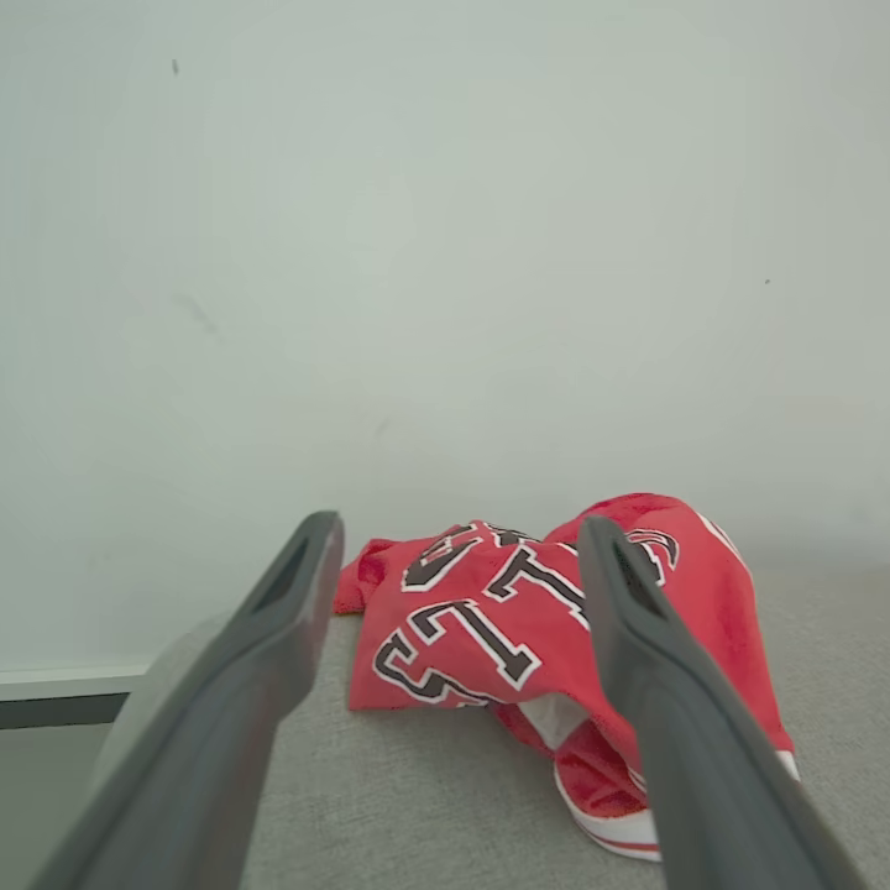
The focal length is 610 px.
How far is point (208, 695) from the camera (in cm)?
7.3
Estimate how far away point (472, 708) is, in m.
0.273
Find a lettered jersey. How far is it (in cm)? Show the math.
Position in the image: (469, 632)
Endpoints: (536, 539), (593, 839)
Size in pixels = sqrt((593 - 536)**2 + (839 - 539)**2) = 305 px
Actual size ~ 11.2 cm
Depth = focal length * actual size / size in pixels = 610 * 11.2 / 305 = 22.4 cm
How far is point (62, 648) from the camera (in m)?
0.570
